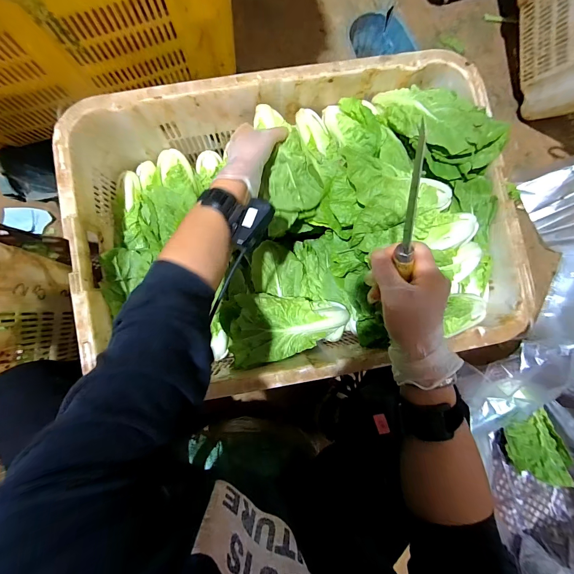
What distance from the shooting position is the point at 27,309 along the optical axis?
0.520m

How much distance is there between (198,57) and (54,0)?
22.9 cm

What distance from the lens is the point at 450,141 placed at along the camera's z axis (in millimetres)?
444

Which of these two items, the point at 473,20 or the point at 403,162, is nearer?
the point at 403,162

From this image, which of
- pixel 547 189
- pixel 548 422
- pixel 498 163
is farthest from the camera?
pixel 547 189

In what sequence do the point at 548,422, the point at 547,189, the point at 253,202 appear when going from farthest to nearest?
the point at 547,189 > the point at 548,422 > the point at 253,202

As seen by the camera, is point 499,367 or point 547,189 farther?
point 547,189

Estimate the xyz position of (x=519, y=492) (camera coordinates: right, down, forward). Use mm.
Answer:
(550, 485, 702)

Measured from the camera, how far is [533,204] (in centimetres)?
82.7

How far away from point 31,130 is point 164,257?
57.8 centimetres

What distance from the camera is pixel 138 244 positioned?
54.3 cm

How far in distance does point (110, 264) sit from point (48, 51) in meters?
0.344

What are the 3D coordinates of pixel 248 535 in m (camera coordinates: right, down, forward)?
(-0.029, 0.185, 0.221)

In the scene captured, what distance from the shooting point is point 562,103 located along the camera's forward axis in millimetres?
737

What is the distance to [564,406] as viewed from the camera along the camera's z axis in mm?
665

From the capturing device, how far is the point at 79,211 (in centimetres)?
45.3

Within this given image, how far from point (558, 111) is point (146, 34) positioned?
0.965m

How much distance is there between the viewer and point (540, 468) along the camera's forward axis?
61.1cm

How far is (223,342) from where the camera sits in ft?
1.873

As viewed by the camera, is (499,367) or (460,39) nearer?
(499,367)

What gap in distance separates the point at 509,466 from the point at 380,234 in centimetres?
68.6

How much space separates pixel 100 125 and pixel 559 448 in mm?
1083

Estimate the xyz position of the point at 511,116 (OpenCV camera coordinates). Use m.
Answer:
(0.648, -0.493, 0.856)
